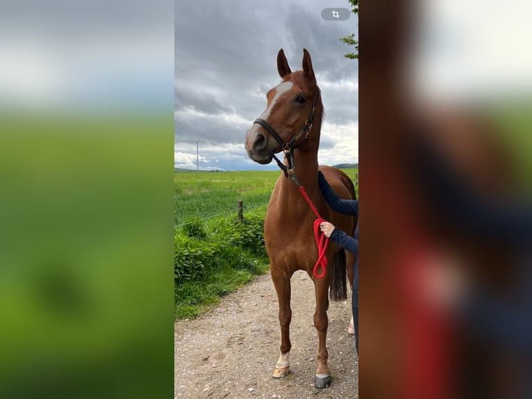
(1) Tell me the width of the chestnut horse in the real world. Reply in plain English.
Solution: Looks like 0.6 m.
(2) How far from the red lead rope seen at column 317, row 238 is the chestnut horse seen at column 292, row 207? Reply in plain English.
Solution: Roughly 0.4 m in a straight line.
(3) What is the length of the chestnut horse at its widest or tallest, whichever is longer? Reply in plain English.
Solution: Looks like 2.2 m.
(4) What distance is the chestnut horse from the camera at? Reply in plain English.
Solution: Close to 2.4 m.
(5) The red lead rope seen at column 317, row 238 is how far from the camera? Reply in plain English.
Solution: Around 2.1 m.
